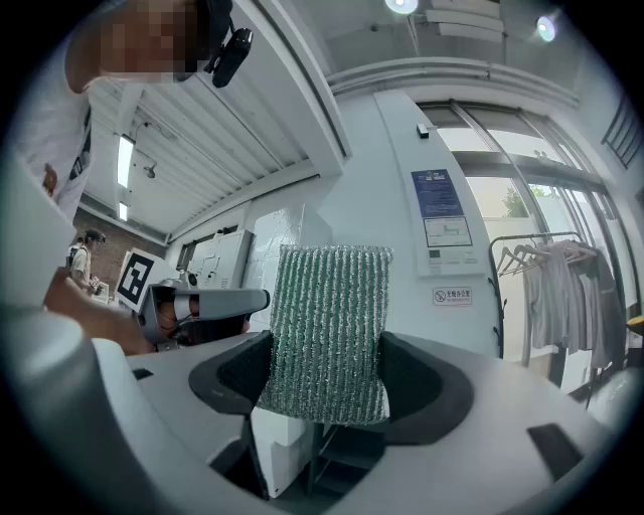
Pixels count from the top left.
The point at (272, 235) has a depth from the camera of 872 mm.
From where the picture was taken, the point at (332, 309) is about 87 mm away.
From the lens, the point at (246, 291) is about 141 mm away.
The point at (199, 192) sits 2006 mm from the camera.
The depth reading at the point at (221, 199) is 2181 mm.
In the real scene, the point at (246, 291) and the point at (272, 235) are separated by 781 mm, point to point.
